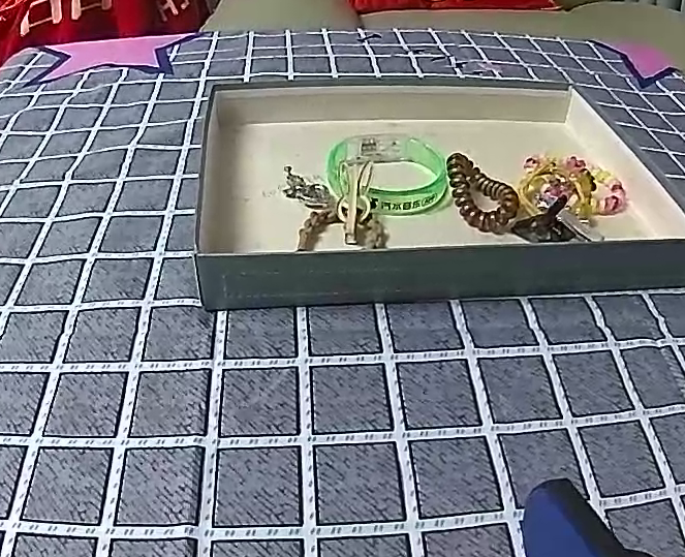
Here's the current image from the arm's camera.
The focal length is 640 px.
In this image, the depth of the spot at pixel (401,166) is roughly 42.1 cm.
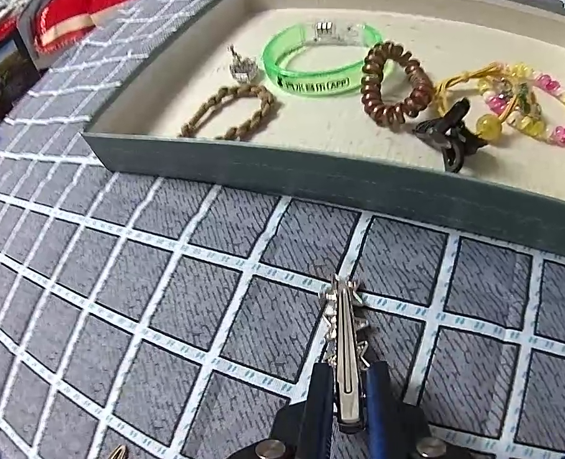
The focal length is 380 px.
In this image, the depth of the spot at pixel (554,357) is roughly 11.2 cm.
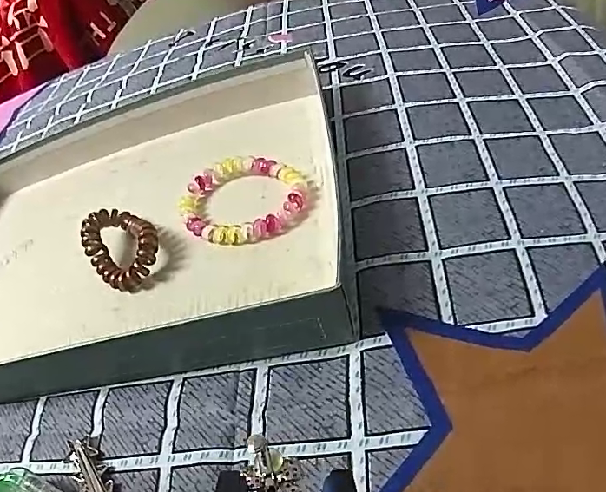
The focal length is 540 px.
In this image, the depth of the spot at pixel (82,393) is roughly 23.2 cm.
